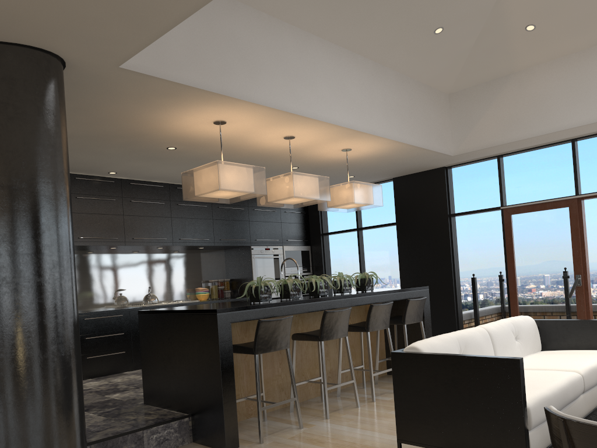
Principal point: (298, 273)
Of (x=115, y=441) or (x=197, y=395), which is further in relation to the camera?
(x=197, y=395)

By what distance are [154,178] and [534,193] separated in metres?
4.98

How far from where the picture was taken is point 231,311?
3956mm

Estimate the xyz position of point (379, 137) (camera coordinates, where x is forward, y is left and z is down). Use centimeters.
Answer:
(564, -89, -148)

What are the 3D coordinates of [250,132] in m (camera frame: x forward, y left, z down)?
(5.10, 0.48, -1.39)

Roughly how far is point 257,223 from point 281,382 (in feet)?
12.6

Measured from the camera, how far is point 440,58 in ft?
19.3

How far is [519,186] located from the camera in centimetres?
680

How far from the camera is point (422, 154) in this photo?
656cm

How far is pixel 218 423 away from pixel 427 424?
1.61 meters

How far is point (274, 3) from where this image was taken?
4344 mm

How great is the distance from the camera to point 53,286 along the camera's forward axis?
307 cm

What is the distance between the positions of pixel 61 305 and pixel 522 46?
5450 millimetres

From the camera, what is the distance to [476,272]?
23.8 feet

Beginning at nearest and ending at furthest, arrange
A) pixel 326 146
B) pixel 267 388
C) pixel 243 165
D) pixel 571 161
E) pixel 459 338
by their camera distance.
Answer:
pixel 459 338, pixel 243 165, pixel 267 388, pixel 326 146, pixel 571 161

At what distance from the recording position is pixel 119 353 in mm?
6543

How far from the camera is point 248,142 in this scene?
5.43 meters

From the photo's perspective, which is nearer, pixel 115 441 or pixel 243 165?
pixel 115 441

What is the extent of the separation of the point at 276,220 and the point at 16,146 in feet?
19.1

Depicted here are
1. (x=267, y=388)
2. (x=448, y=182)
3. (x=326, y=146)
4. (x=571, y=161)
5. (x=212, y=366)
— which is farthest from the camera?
(x=448, y=182)

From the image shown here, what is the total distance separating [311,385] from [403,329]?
58.0 inches

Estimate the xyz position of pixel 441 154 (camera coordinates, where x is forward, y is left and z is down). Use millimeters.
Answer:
(6665, -1854, -1533)

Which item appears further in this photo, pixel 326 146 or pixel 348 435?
pixel 326 146
